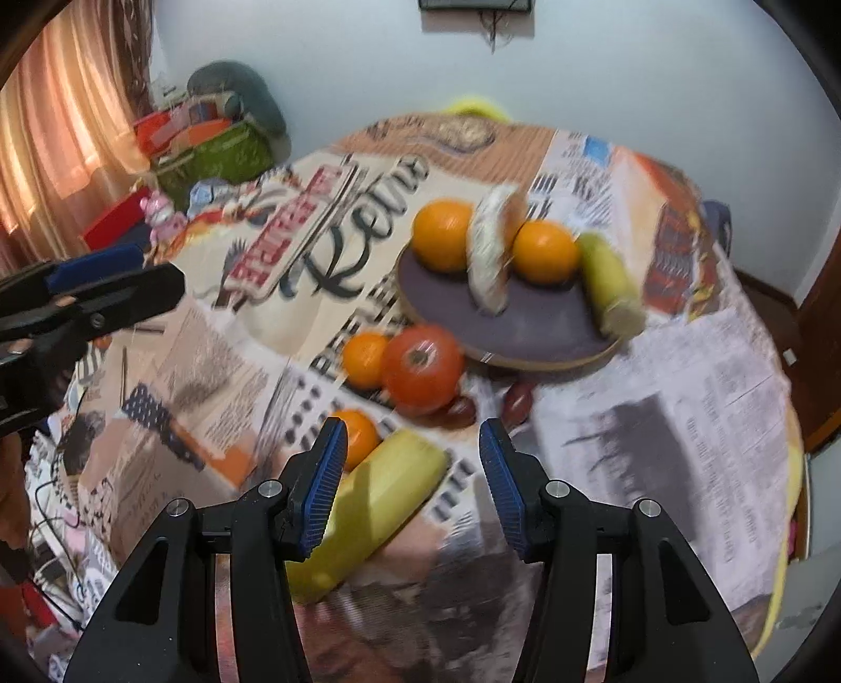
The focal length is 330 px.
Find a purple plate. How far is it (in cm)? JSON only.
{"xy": [547, 328], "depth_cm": 23.0}
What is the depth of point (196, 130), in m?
0.905
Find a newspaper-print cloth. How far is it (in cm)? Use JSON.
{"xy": [684, 421], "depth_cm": 17.1}
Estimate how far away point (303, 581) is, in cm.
11.2
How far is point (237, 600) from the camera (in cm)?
3.9
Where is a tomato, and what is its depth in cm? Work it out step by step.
Pixel: (421, 361)
Endpoints: (404, 331), (442, 407)
Apparent size = √((442 − 404)² + (407 − 331)²) = 85 px
Real size ≈ 4.6 cm
Depth = focal length × real size / apparent size = 330 × 4.6 / 85 = 17.9 cm
